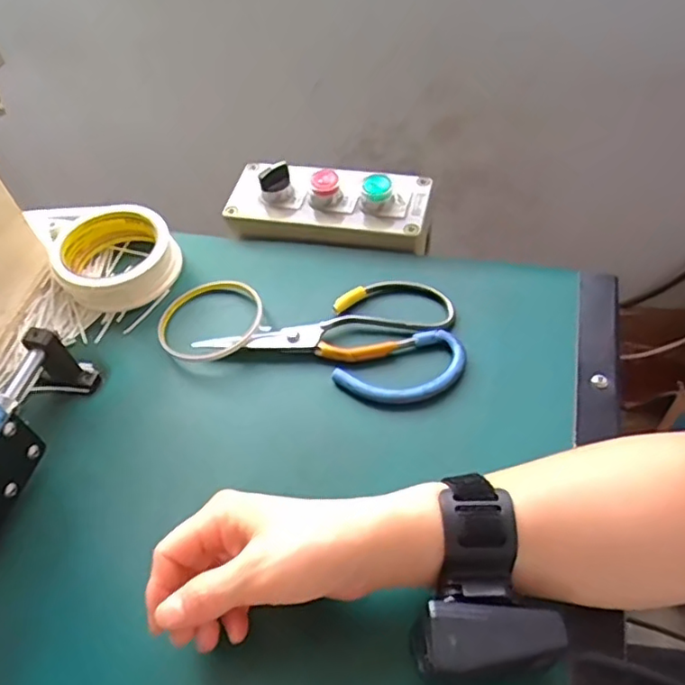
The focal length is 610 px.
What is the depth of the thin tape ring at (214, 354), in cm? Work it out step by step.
Edge pixels: (159, 320), (261, 319)
Real size across the view ≈ 7.9 cm
Size in the image = √((261 - 159)² + (320 - 319)²) = 102 px
Distance from the camera = focal length × real size / size in the image = 610 × 7.9 / 102 = 47.2 cm
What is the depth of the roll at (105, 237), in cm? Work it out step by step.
Edge pixels: (49, 256), (182, 256)
Real size across the view ≈ 11.0 cm
Size in the image = 182 - 49 = 133 px
Distance from the camera = focal length × real size / size in the image = 610 × 11.0 / 133 = 50.5 cm
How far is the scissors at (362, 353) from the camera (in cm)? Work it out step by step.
Edge pixels: (245, 348), (454, 307)
Real size across the view ≈ 15.8 cm
Size in the image = √((454 - 245)² + (348 - 307)²) = 213 px
Distance from the camera = focal length × real size / size in the image = 610 × 15.8 / 213 = 45.2 cm
